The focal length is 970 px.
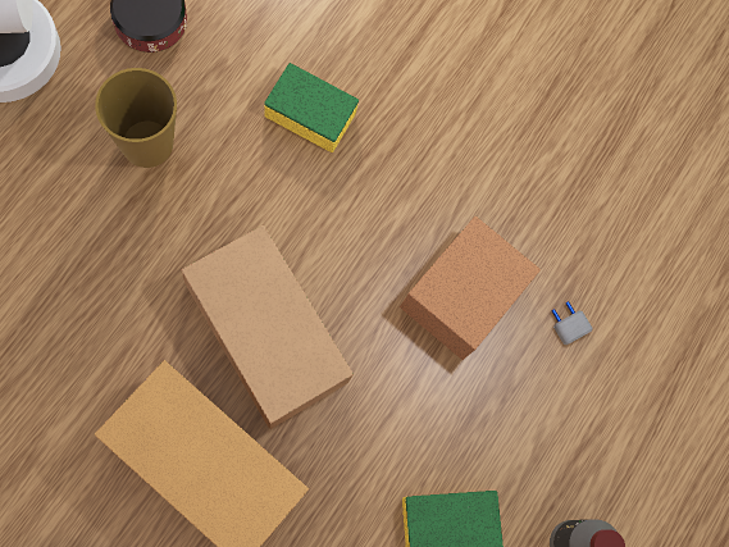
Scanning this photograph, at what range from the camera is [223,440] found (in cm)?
93.8

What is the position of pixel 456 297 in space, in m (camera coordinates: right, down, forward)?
(0.097, 0.025, 1.012)

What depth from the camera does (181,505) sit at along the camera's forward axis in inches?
36.17

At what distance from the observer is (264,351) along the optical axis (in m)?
0.978

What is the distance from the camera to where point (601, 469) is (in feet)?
3.444

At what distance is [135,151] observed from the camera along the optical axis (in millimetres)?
1014

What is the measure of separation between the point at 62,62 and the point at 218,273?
33.0 centimetres

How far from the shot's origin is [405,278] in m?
1.080

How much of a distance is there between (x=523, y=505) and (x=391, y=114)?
0.464m

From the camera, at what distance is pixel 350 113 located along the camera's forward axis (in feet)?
3.554

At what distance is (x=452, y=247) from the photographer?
40.38 inches

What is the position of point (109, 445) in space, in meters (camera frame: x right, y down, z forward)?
(-0.245, 0.165, 0.926)

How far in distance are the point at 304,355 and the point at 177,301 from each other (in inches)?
6.48

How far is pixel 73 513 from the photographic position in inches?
38.56

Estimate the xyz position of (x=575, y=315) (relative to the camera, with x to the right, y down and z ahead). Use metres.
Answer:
(0.234, 0.047, 1.074)
